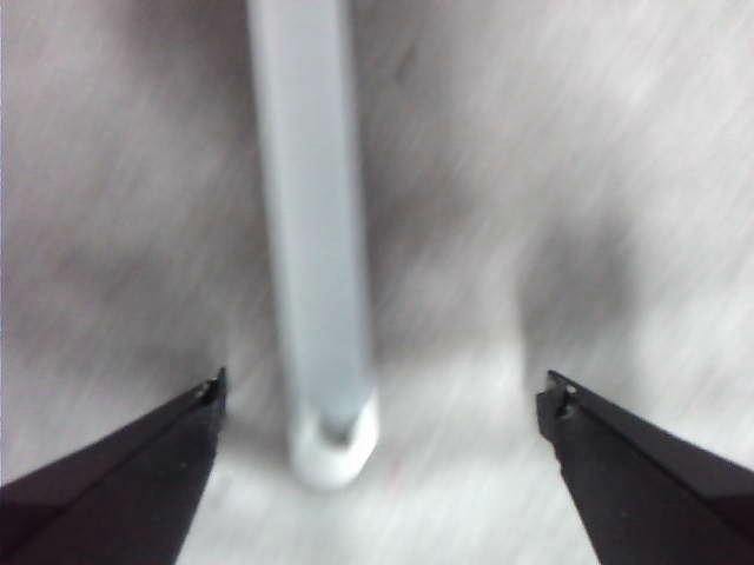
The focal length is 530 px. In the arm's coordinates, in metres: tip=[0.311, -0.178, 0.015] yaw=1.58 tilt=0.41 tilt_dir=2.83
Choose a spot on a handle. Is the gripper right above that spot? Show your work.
Handle: pixel (312, 236)
Going straight down, the gripper lands at: (382, 387)
Gap right in the image ≈ -0.019 m
Gap up in the image ≈ 0.039 m
Image right, in the arm's axes = (cos(yaw), sin(yaw)) = (cos(1.58), sin(1.58)) = (-0.009, 1.000)
Image up, in the arm's axes = (-sin(yaw), cos(yaw)) = (-1.000, -0.009)
Move = gap right * image right + gap up * image up = -0.019 * (-0.009, 1.000) + 0.039 * (-1.000, -0.009) = (-0.039, -0.019) m
Target = tip + move = (0.311, -0.178) + (-0.039, -0.019) = (0.272, -0.197) m
Distance to move = sqrt((-0.039)^2 + (-0.019)^2) = 0.043 m
Lined up (within 0.02 m)? 0.043 >= 0.02, so no
